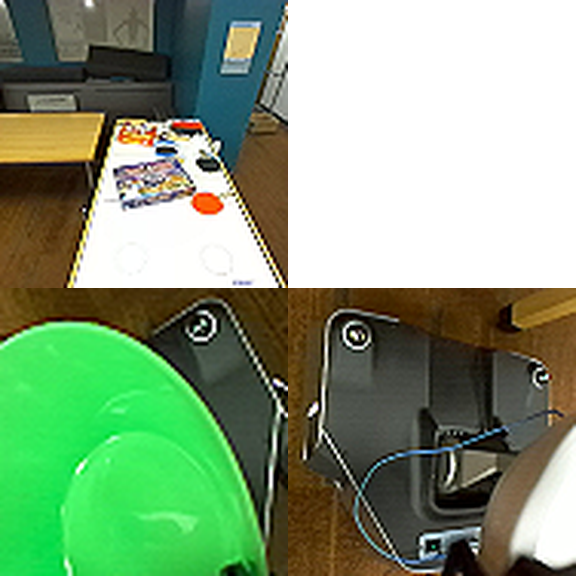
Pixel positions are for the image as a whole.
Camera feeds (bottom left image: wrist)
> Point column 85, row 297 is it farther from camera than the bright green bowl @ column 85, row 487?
Yep.
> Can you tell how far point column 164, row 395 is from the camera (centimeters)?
14.9cm.
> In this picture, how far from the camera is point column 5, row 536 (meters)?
0.191m.
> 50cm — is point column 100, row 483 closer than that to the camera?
Yep.
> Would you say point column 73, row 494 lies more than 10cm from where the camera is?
Yep.
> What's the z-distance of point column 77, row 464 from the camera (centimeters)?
19.8cm.
